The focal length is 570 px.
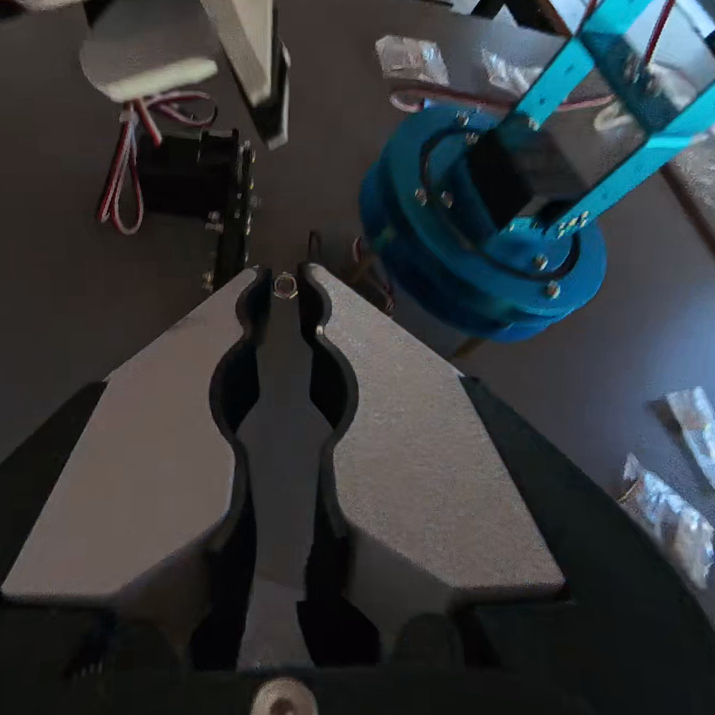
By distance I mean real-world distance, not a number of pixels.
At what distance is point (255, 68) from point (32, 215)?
0.532 feet

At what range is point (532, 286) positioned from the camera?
0.837 feet

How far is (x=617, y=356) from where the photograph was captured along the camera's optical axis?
1.267ft

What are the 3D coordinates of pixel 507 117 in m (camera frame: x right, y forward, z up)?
(0.064, 0.258, 0.109)

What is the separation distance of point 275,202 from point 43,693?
0.928 feet

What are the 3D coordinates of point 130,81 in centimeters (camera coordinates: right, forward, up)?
(-6.8, 15.6, 8.2)

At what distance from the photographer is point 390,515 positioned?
0.247 ft

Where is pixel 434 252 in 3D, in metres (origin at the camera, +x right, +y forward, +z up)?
(0.029, 0.240, 0.045)

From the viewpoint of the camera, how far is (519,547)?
7.3cm

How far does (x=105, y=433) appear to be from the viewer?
8.2 centimetres

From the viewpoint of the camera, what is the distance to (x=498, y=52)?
1.622ft

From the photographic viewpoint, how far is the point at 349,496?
77 millimetres

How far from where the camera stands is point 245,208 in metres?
0.241

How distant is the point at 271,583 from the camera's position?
0.225 meters
